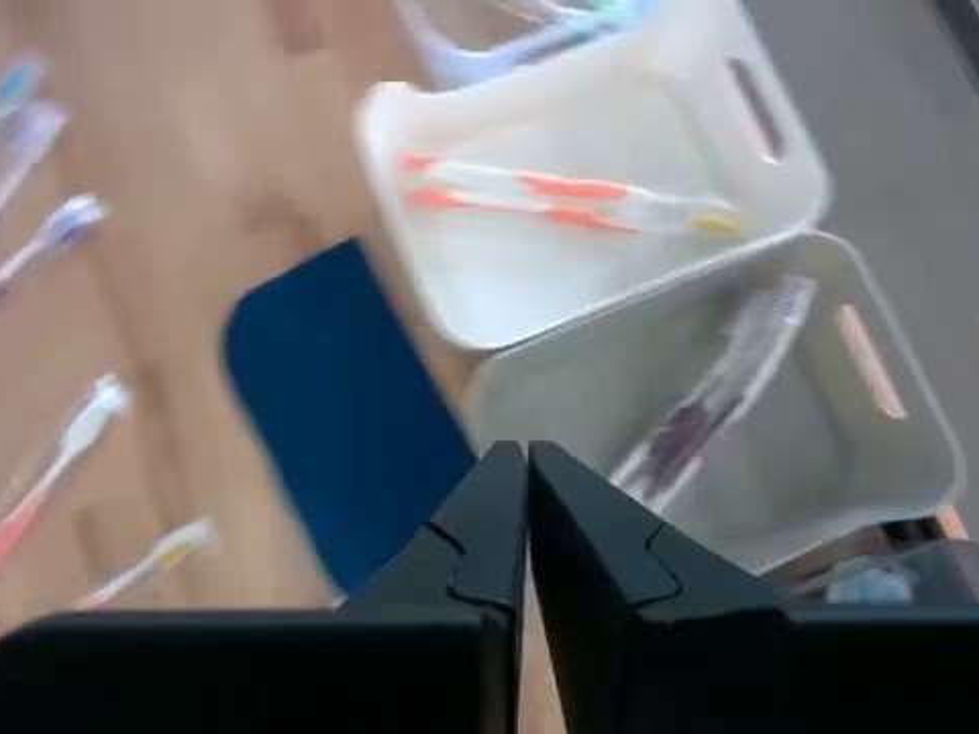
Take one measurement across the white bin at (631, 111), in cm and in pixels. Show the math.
Real size ≈ 20.6 cm
Opposite edges: (390, 236), (780, 85)
Size in pixels = sqrt((780 - 390)^2 + (236 - 85)^2) = 418 px
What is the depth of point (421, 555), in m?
0.068
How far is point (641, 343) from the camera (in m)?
0.369
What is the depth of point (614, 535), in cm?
7.2
